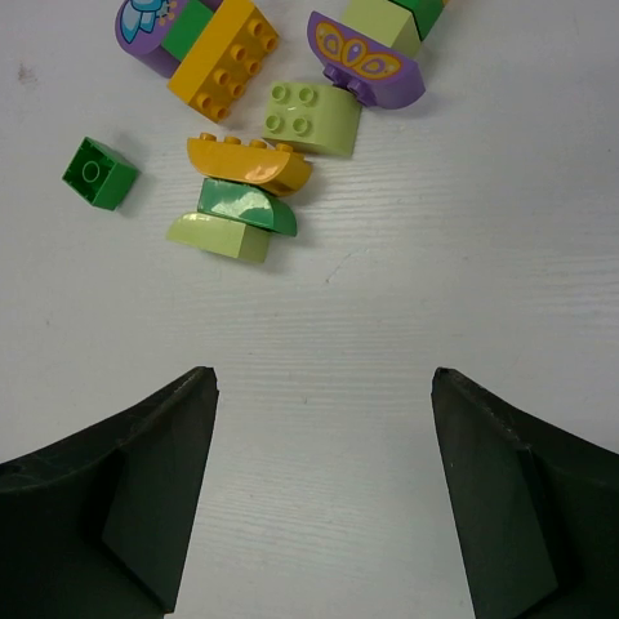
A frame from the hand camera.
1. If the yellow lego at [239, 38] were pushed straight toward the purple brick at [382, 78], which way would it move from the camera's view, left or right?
Right.
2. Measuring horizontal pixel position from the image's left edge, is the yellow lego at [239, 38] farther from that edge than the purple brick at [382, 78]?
No.
